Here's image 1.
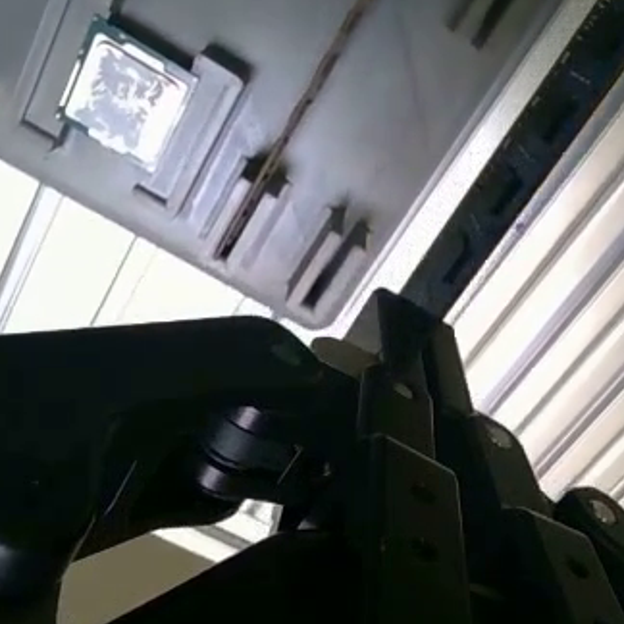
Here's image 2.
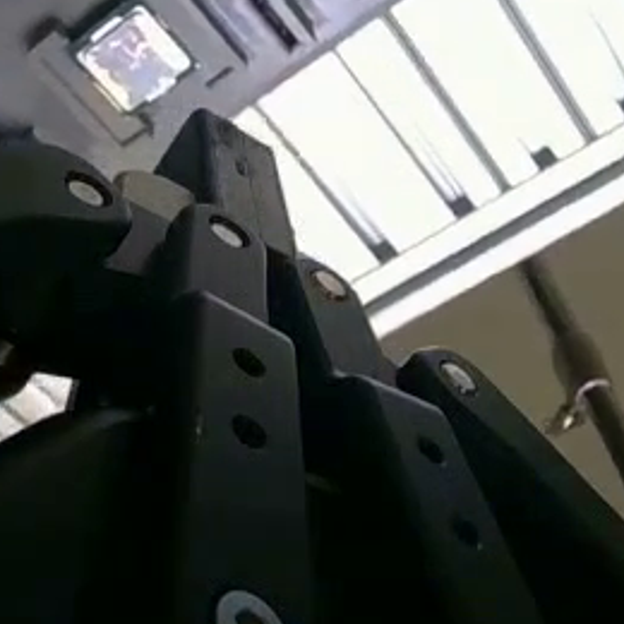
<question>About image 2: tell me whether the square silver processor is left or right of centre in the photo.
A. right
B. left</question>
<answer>B</answer>
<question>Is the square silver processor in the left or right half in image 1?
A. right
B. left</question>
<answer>B</answer>
